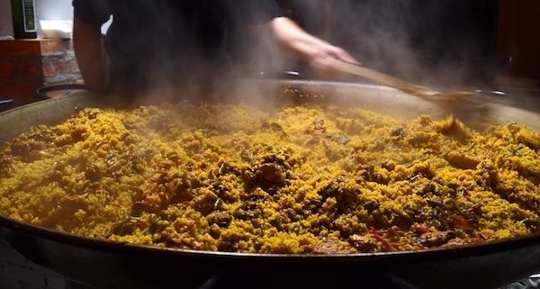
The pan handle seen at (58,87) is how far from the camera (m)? approx. 2.303 m
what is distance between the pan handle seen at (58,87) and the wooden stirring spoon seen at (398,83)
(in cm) approx. 103.5 cm
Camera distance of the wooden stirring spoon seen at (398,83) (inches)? approx. 80.2 in
